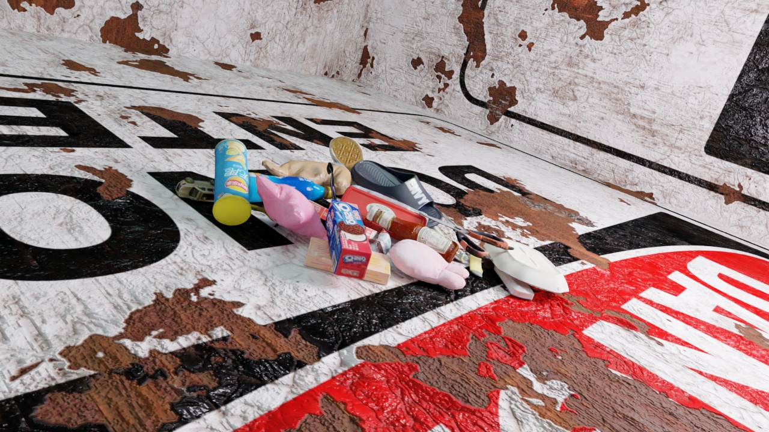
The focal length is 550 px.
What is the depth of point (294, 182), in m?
1.214
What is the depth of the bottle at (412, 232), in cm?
117.2
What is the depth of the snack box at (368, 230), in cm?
117.3
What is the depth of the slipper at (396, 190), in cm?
136.0
